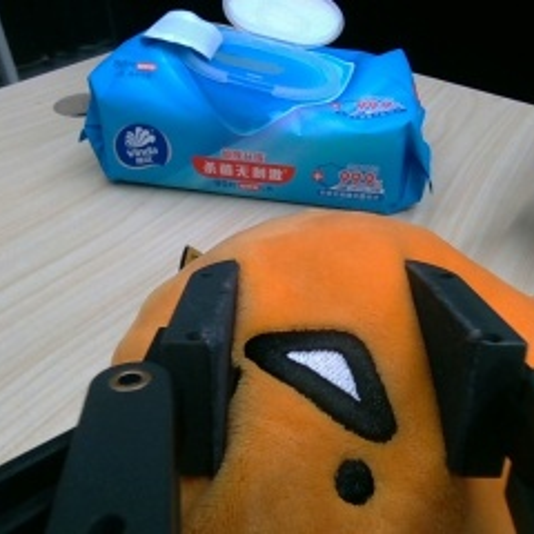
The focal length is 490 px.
1. If you start at the plush and move toward the blue wipes pack in the picture, do you go down or up?
A) down B) up
B) up
2. Taking the plush as the fixed target, in which direction, right or left, must the blue wipes pack travel within the frame?
A) left B) right
B) right
3. Is the blue wipes pack supposed to come closer to the camera or go farther from the camera to get to the plush?
A) farther B) closer
B) closer
